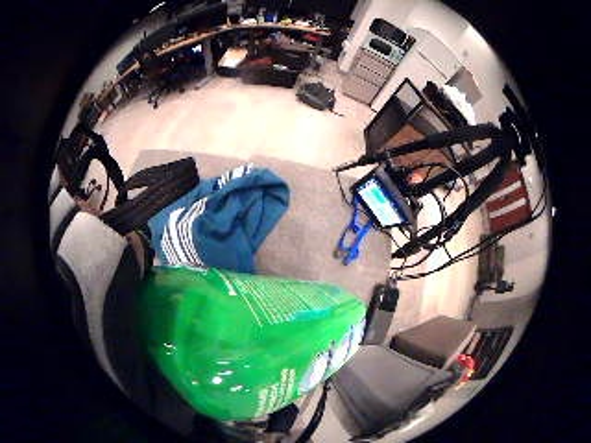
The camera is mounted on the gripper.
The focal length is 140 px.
1. Distance between the point at 344,148 and the point at 368,275 please
Use metres.
1.053
2. camera to the point at 318,194 distance pls
Use metres.
0.304
3. how far the point at 283,183 from the point at 318,194
Use metres.
0.090
4. Depth ordering question: the point at 213,259 in front of the point at 305,226 relative to the camera?
Yes
5. So how far is the point at 305,226 from the point at 337,93? Use metres.
1.784
6. The point at 337,93 is how far from the camera? Use metres.
1.262
